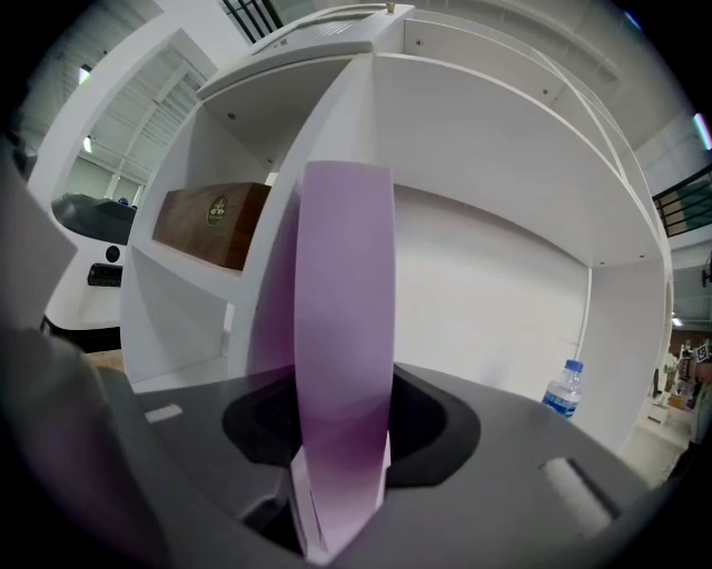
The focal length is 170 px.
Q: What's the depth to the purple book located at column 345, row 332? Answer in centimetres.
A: 7.1 cm.
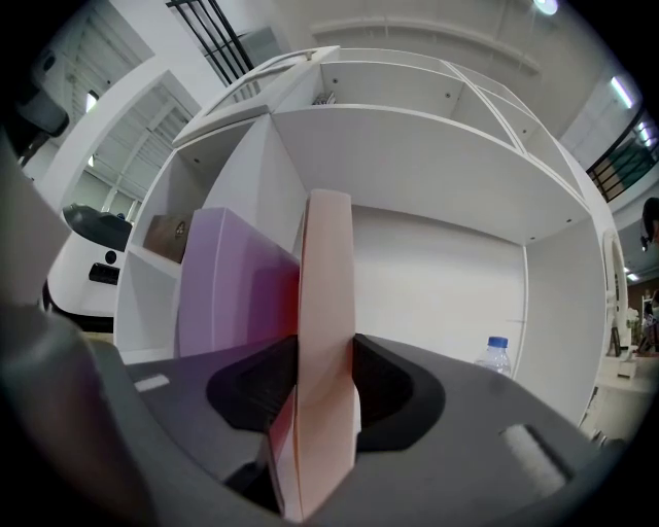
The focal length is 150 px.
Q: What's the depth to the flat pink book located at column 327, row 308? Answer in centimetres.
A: 10.1 cm.
